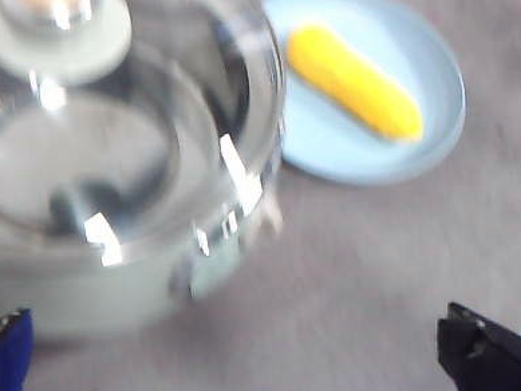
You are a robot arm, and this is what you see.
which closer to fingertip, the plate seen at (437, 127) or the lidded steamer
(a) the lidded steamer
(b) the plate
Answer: (a)
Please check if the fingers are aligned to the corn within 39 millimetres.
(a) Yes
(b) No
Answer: (b)
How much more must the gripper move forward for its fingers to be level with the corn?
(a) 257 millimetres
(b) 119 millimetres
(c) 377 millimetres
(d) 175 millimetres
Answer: (c)
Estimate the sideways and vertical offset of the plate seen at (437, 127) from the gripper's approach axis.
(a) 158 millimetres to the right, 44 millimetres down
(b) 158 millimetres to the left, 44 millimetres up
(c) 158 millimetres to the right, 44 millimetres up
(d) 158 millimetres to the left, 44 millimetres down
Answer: (a)
